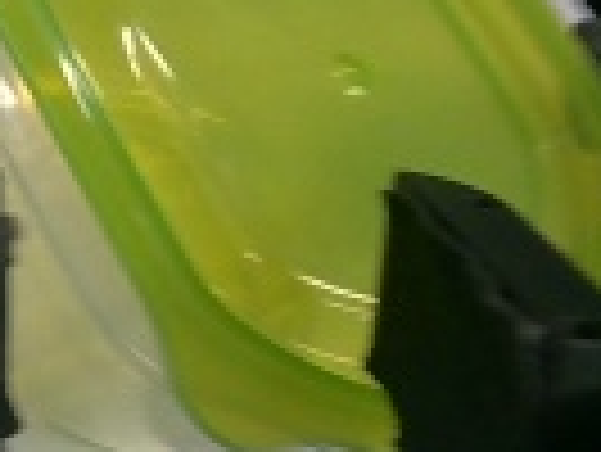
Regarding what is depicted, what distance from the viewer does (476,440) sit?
0.286ft

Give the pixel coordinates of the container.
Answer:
(232, 106)

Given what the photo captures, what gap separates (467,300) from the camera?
0.292 feet

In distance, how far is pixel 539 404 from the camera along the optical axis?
7.8 cm

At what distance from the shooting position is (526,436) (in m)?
0.079
